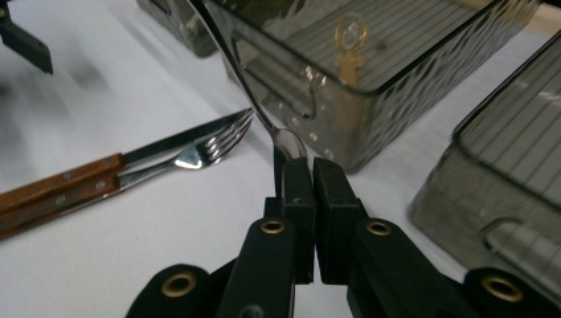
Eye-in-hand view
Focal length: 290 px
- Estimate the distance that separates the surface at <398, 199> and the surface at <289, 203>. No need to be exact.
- Around 13 cm
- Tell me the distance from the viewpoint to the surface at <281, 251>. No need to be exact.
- Around 6 cm
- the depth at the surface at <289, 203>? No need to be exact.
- Around 8 cm
